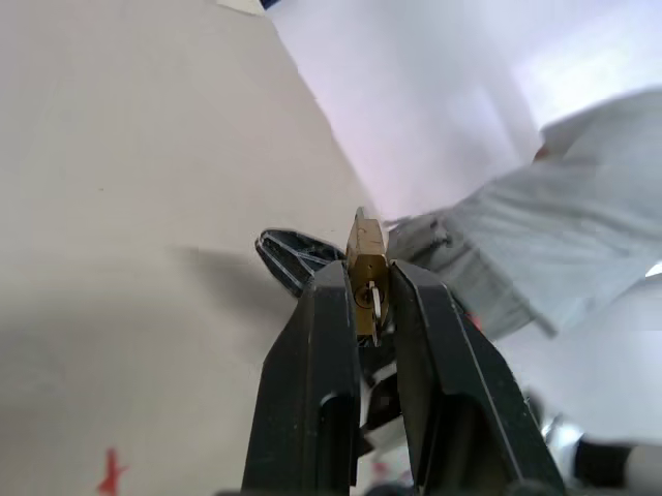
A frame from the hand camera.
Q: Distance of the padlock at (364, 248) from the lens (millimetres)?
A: 102 millimetres
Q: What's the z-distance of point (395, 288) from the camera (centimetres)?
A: 9.2 centimetres
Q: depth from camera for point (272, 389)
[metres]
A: 0.063 metres
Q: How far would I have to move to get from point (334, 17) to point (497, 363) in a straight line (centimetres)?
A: 87.1 centimetres
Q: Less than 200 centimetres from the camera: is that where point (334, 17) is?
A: yep
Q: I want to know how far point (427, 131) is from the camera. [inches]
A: 32.3 inches
